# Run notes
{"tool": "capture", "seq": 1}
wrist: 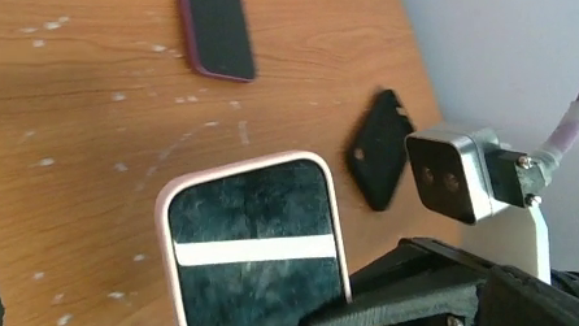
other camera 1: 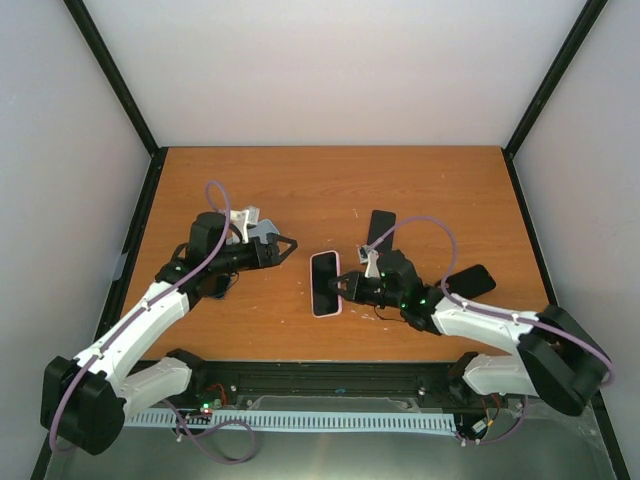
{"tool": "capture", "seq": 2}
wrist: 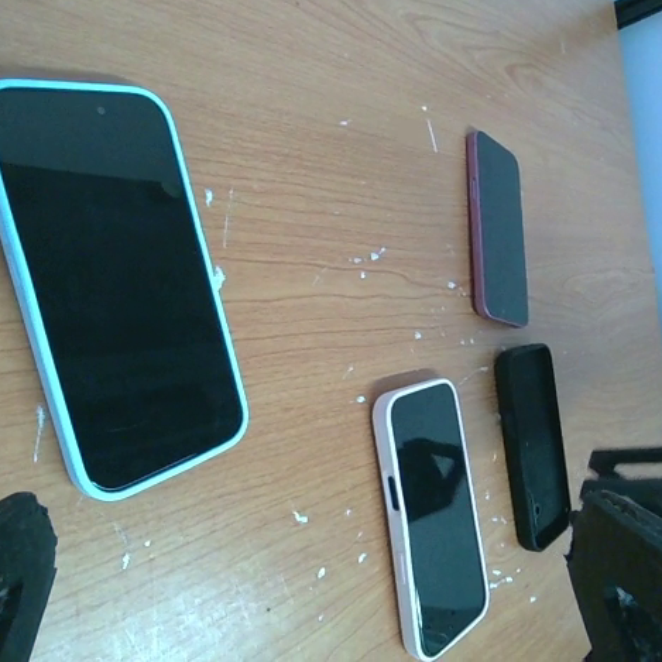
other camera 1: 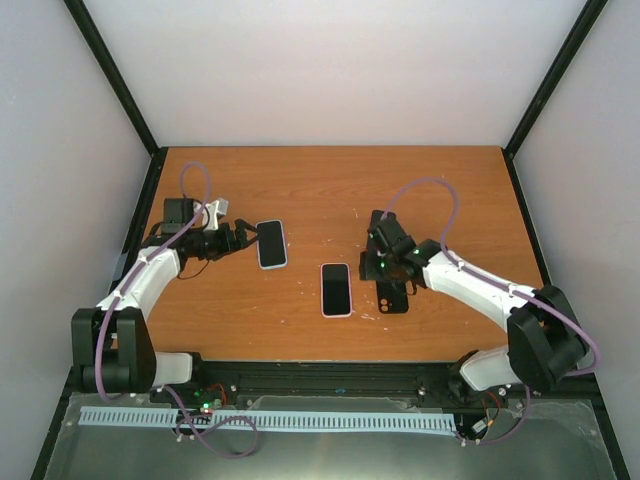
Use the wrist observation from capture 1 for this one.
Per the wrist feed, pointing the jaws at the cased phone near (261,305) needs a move down.
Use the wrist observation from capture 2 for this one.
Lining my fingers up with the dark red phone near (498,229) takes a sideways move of 14 cm right.
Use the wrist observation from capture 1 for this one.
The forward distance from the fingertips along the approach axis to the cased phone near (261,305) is 8 cm.
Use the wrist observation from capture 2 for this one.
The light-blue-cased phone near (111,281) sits 14 cm from the gripper's fingertips.
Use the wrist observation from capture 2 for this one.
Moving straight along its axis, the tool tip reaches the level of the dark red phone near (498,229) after 34 cm.
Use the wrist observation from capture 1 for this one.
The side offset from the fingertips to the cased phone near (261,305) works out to 1 cm right.
